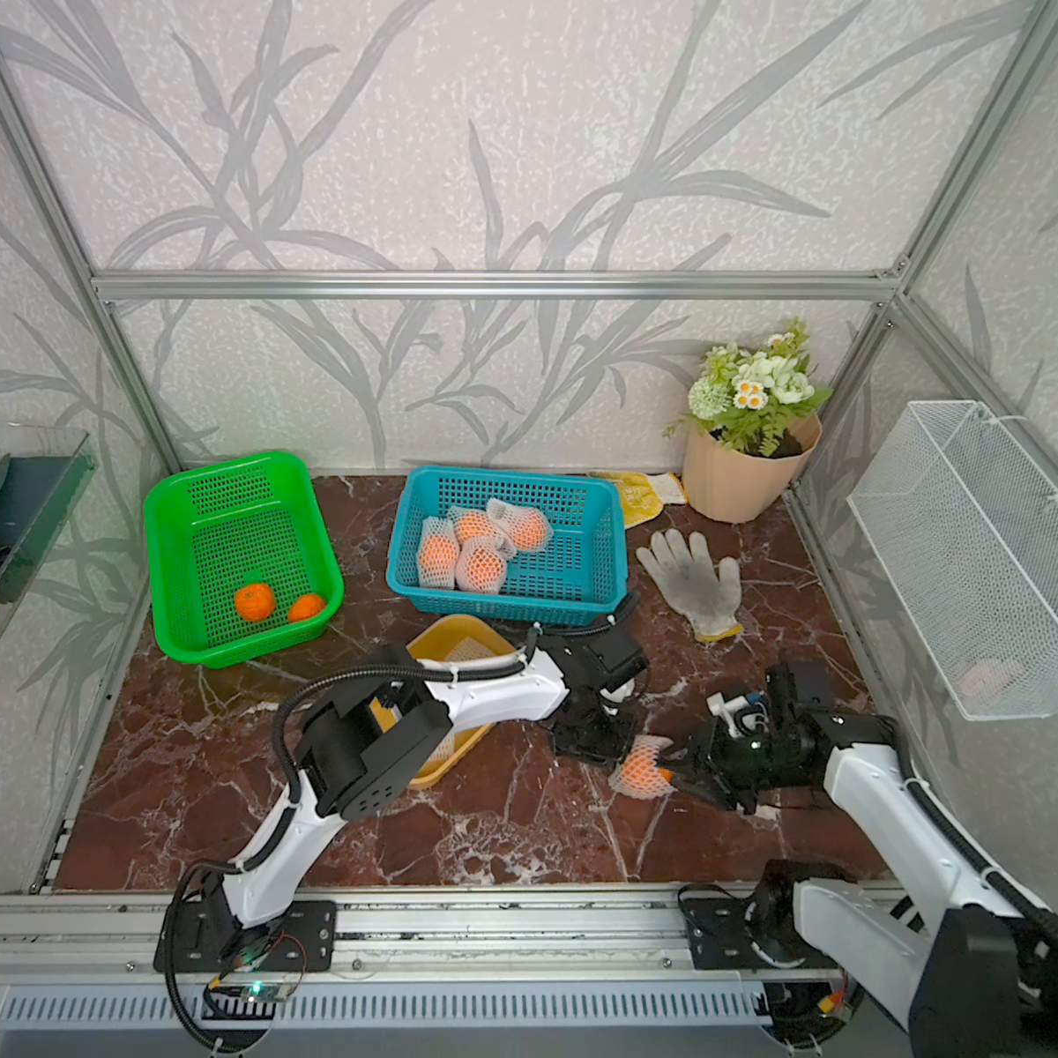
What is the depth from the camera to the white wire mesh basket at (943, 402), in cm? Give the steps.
Edges: (905, 403), (981, 401)
Actual size ≈ 9.6 cm
Size in pixels = √((981 - 905)² + (403 - 401)²) = 76 px
Focal length ≈ 650 px
Distance from the camera = focal length · actual size / size in pixels = 650 · 9.6 / 76 = 82.1 cm
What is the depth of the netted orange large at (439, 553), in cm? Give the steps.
Edges: (439, 516), (439, 590)
Actual size ≈ 12.5 cm
Size in pixels = 590 - 516 = 74 px
Distance from the camera = focal length · actual size / size in pixels = 650 · 12.5 / 74 = 109.8 cm
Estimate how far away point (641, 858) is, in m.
0.811
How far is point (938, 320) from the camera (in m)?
0.913
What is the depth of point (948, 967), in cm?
42.0
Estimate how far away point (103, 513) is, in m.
1.039
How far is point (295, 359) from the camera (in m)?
1.077
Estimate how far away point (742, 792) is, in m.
0.747
